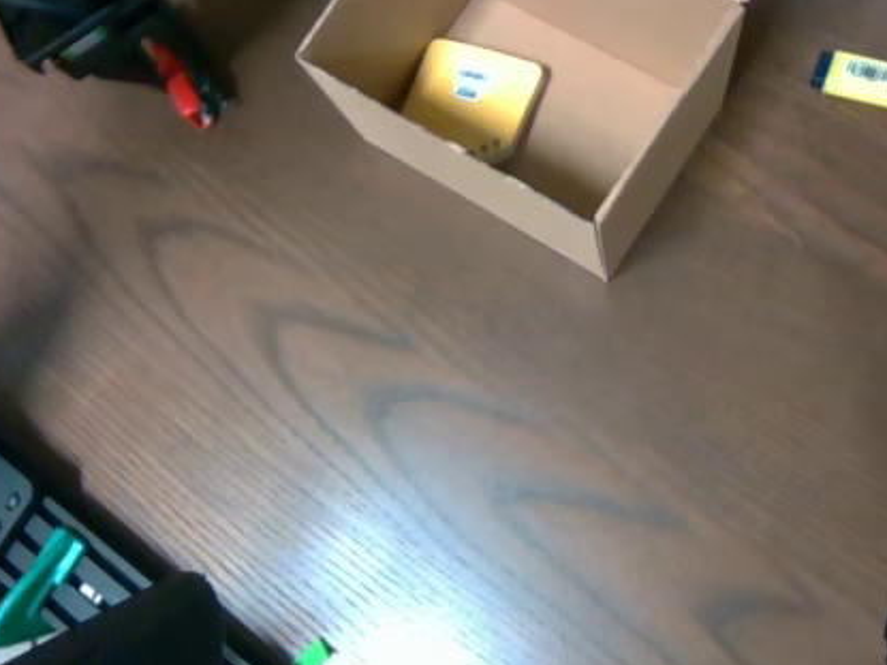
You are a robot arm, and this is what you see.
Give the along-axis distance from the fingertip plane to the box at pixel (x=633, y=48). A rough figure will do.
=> About 0.40 m.
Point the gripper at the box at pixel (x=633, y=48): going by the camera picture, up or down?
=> Up.
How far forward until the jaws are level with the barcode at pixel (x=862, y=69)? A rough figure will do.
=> About 0.38 m.
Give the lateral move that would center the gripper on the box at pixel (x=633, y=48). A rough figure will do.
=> Right: 0.05 m.
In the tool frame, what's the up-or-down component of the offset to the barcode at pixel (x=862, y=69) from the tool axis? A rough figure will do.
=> Up: 0.07 m.
